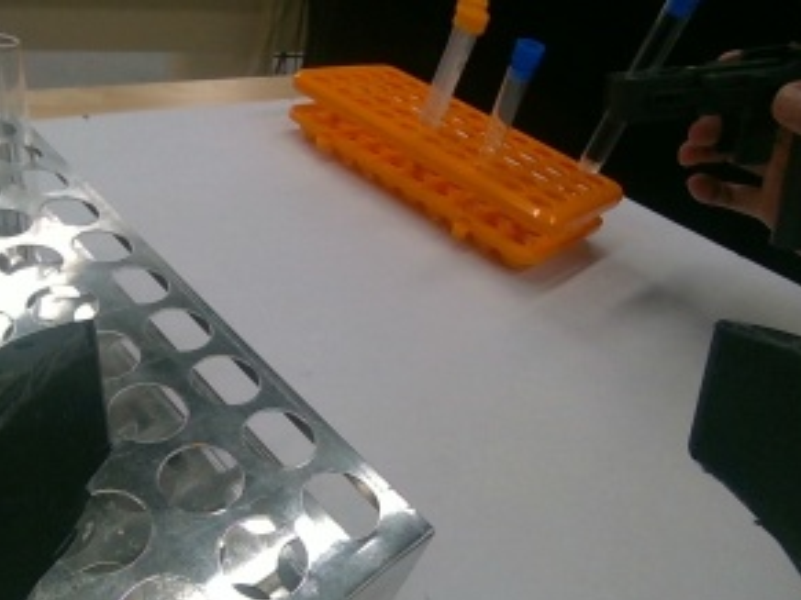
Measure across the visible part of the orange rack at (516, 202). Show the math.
Physical span ≈ 24.2 cm
Edge pixels: (296, 82), (583, 235)
Apparent span = √((583 - 296)² + (235 - 82)²) = 325 px
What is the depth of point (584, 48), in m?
1.084
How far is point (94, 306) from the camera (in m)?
0.172
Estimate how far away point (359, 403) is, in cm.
27.4
